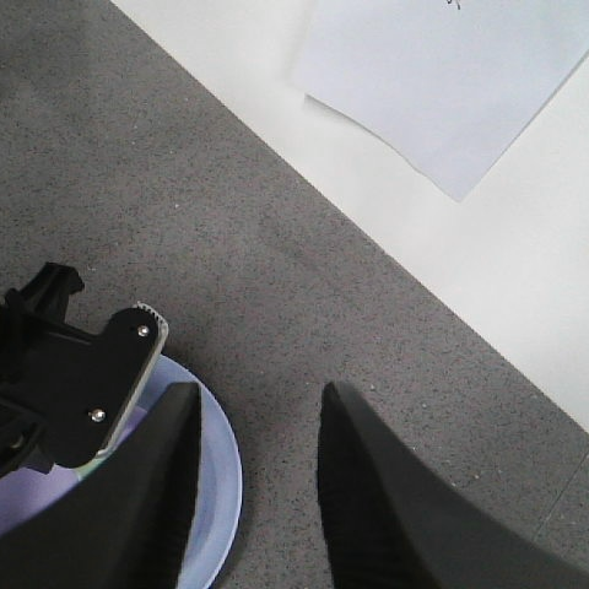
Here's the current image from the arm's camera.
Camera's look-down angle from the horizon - 53°
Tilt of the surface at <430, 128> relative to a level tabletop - 86°
